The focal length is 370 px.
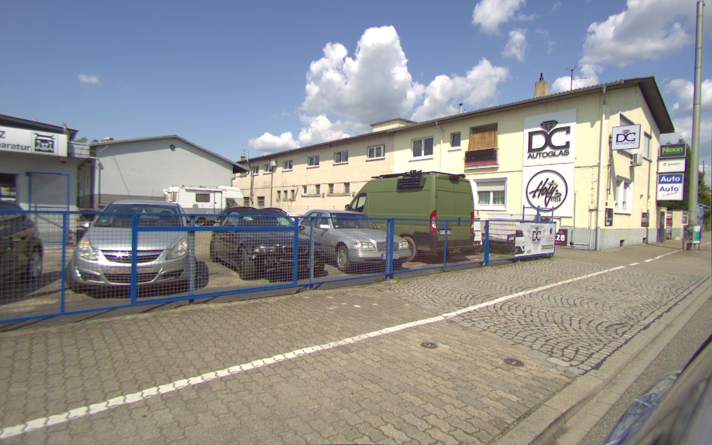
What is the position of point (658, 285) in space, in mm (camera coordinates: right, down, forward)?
(6881, 1449, 8238)

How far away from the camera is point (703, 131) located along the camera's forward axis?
18.5 meters

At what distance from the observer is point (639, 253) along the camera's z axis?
15.3 metres

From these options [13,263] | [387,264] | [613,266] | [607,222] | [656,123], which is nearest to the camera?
[13,263]

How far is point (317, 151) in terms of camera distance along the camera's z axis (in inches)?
1335

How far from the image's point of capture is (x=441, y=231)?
901 centimetres

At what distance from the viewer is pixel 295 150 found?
117 feet

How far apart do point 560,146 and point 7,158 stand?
21653 millimetres

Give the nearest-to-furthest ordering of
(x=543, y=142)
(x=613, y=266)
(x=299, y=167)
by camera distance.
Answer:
(x=613, y=266) < (x=543, y=142) < (x=299, y=167)

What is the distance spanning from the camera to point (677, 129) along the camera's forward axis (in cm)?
2358

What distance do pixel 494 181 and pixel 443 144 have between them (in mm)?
4150

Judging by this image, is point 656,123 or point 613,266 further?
point 656,123

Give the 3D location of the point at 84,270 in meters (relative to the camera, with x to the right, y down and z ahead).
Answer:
(-3.83, 0.72, 5.30)

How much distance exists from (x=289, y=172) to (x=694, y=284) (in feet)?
108

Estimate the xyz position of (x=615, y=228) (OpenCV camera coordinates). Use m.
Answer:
(12.46, 0.47, 17.35)

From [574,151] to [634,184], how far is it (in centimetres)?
489

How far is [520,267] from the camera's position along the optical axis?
10035 millimetres

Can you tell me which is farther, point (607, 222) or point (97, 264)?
point (607, 222)

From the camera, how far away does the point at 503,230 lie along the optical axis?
1484 centimetres

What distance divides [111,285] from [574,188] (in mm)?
18933

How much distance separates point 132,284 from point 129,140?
28644mm

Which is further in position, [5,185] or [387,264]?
[5,185]

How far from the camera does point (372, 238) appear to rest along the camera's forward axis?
8414mm
